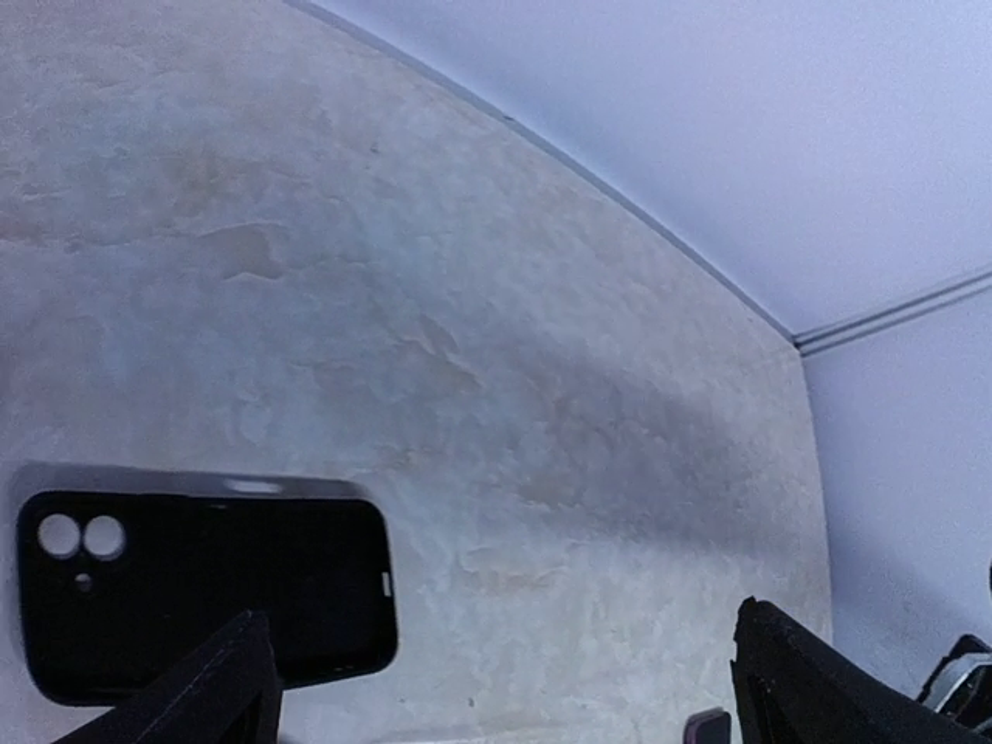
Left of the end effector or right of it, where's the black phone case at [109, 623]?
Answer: left
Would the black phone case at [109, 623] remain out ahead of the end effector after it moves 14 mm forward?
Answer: yes
